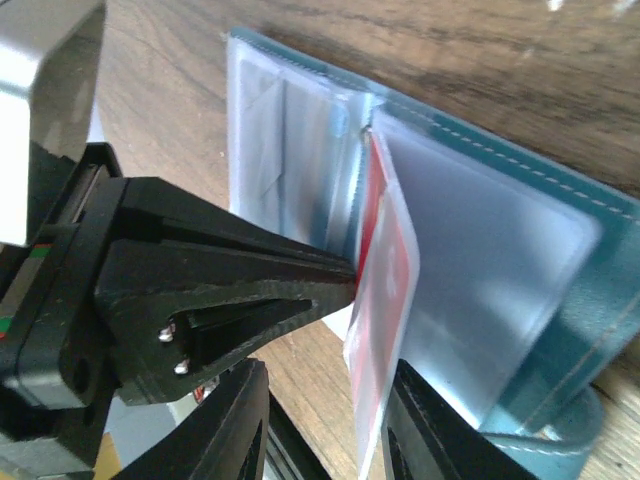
So how far away from us is the point at (269,113) in this picture in m? Answer in a sentence.
The photo places the point at (269,113) at a depth of 0.140 m.
From the camera, how far is the point at (409,443) in m? Answer in a sentence.
The distance from the camera to the point at (409,443) comes out to 0.073 m.
From where this photo was taken, how far away is the point at (181,388) in m? Answer in a sentence.
From the viewpoint of this photo, the point at (181,388) is 0.136 m away.
What distance separates the point at (574,344) from the camera in m? Answer in a sentence.
Judging by eye, the point at (574,344) is 0.083 m from the camera.
Tell me if the point at (210,218) is beyond 0.1 m from the camera.
Yes
the point at (149,358) vs the point at (29,306), which is further away
Answer in a sentence.
Out of the point at (149,358) and the point at (29,306), the one further from the camera is the point at (149,358).
